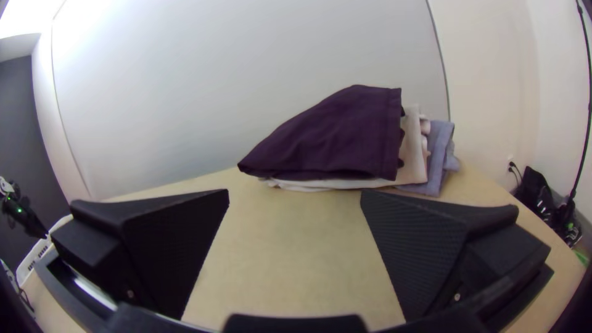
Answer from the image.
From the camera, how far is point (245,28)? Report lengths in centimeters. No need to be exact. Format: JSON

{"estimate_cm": 57}

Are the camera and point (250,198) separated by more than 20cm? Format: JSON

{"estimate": true}

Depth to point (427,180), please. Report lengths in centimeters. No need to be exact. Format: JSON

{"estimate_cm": 24}

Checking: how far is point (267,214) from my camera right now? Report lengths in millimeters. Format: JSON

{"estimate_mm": 324}

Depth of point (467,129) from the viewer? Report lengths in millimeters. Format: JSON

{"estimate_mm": 631}

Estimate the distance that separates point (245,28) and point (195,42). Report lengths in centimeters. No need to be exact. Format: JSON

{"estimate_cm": 17}

